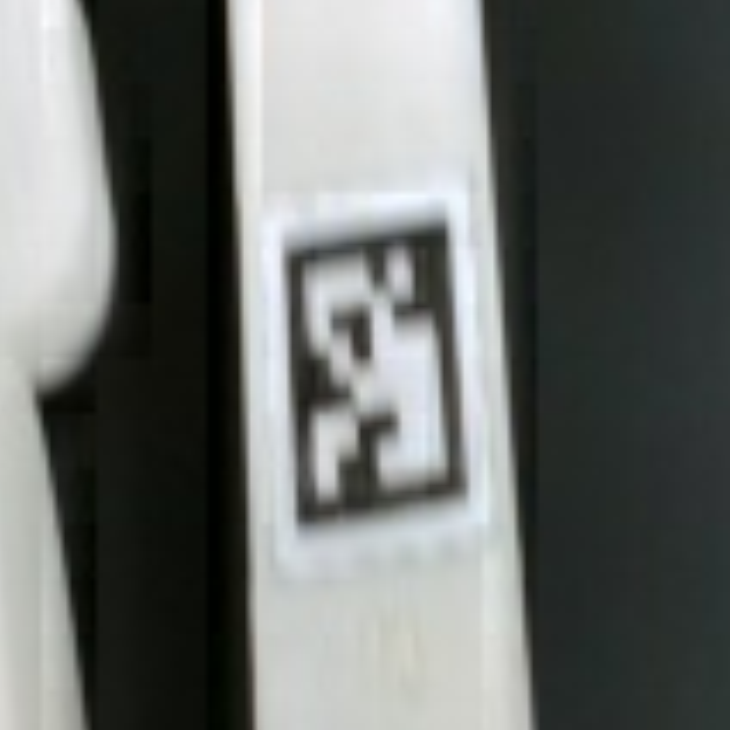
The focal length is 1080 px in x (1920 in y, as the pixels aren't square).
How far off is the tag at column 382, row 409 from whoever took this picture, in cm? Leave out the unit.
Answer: 12.4
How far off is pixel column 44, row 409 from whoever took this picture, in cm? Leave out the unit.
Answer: 15.9
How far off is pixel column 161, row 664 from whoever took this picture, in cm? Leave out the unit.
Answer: 15.1
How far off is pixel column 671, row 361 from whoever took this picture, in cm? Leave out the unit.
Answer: 15.7
